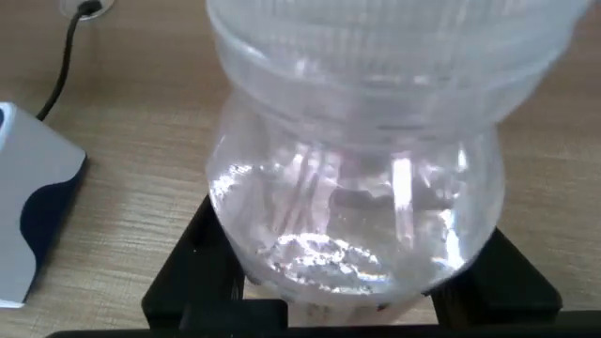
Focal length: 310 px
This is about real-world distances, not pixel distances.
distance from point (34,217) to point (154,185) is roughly 7.2cm
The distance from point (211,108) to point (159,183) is 7.8cm.
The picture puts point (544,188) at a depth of 23.3cm.
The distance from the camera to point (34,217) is 18.8cm.
